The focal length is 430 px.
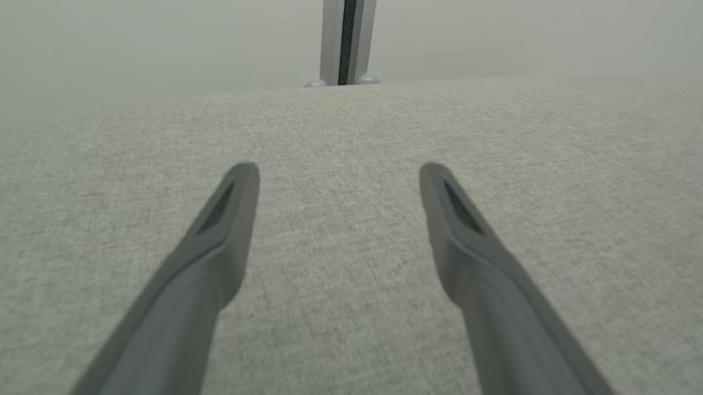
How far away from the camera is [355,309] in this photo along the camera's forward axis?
124mm

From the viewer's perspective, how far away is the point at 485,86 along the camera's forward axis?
0.290 metres

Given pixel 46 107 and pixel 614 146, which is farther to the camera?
pixel 46 107

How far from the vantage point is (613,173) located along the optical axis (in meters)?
0.193

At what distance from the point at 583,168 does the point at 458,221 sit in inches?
5.59

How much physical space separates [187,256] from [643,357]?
11.9 cm

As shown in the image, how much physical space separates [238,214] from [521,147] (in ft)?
0.543

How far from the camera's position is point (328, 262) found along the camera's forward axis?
0.448 ft

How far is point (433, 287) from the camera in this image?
0.131 meters

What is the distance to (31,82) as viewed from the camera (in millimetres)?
468

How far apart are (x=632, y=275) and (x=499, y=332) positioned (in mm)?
102

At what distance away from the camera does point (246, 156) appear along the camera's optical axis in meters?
0.186

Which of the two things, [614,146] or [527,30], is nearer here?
[614,146]

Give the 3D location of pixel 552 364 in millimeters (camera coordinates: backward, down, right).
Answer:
(-62, 23, 28)

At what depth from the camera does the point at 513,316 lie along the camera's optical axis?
0.223 feet

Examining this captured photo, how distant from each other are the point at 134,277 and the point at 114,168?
67mm

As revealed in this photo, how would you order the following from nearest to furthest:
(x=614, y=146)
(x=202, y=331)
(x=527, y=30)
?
(x=202, y=331)
(x=614, y=146)
(x=527, y=30)

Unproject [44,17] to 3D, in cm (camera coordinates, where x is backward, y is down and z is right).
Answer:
(-43.3, -19.5, -33.6)

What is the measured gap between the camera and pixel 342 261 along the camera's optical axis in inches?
5.42

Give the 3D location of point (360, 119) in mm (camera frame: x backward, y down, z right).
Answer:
(-225, -42, 4)

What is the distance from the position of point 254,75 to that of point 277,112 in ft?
1.167

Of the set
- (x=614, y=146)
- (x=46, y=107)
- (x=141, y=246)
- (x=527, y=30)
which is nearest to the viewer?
(x=141, y=246)

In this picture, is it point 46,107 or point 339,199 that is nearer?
point 339,199
